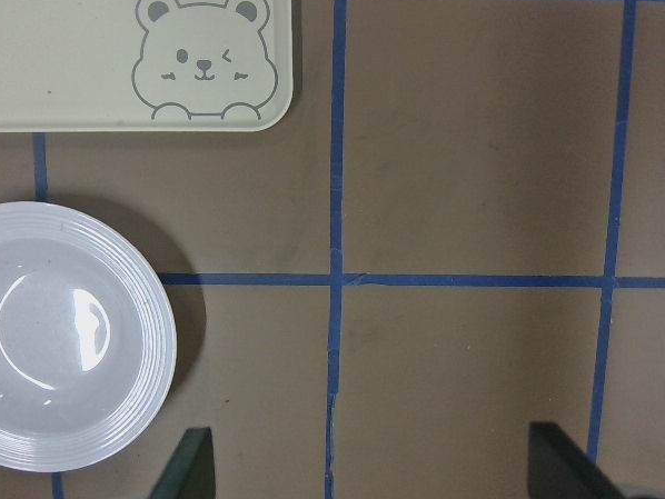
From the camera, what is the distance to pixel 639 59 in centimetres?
42.6

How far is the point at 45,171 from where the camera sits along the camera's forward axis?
0.424 metres

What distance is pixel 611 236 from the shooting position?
0.448 metres

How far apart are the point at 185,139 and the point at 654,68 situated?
0.392m

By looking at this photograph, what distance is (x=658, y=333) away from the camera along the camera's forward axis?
46.2cm

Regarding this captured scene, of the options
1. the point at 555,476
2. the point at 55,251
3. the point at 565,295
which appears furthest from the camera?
the point at 565,295

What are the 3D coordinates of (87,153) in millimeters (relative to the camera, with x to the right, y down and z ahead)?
(-201, -78, 423)

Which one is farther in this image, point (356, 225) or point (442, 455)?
point (442, 455)

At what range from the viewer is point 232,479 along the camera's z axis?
47.0 centimetres

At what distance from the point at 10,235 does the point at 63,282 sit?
55mm

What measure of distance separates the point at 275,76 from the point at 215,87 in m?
0.049

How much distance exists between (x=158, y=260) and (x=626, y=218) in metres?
0.402

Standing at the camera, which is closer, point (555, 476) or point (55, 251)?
point (555, 476)

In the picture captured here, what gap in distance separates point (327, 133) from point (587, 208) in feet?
0.757

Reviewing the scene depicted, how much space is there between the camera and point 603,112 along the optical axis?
17.00 inches

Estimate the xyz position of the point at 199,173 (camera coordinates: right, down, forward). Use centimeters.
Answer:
(-11.0, -6.3, 42.8)

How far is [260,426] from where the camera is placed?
1.518 ft

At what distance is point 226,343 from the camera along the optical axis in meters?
0.451

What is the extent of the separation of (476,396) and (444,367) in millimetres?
41

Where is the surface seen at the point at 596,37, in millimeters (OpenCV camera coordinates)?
(216, -174, 423)

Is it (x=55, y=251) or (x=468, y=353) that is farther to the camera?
(x=468, y=353)

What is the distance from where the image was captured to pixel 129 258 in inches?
15.90

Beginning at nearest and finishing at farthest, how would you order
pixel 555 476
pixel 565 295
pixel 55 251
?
1. pixel 555 476
2. pixel 55 251
3. pixel 565 295
